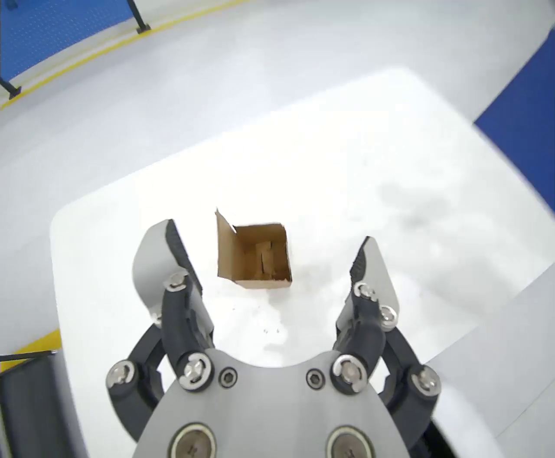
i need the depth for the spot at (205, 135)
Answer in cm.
133.2 centimetres.
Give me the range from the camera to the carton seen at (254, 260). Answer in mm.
367 millimetres.
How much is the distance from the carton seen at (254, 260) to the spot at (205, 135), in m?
1.250 metres.
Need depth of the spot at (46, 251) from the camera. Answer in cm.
108.5 centimetres.
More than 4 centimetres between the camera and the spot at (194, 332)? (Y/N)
Y.
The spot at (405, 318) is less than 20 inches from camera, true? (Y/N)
Y.
